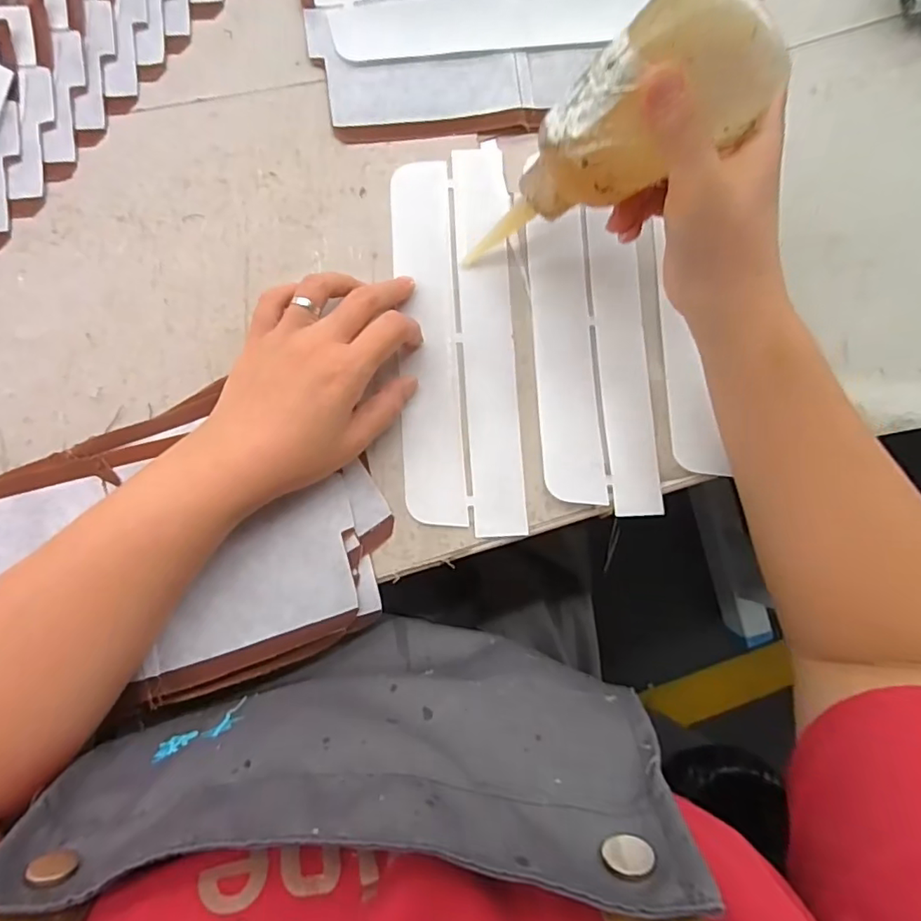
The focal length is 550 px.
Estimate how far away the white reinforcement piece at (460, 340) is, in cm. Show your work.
Opposite edges: (453, 152), (478, 538)
Real size: about 22.8 cm
Size in pixels = sqrt((478 - 453)^2 + (538 - 152)^2) = 387 px
Depth = focal length * real size / size in pixels = 550 * 22.8 / 387 = 32.4 cm
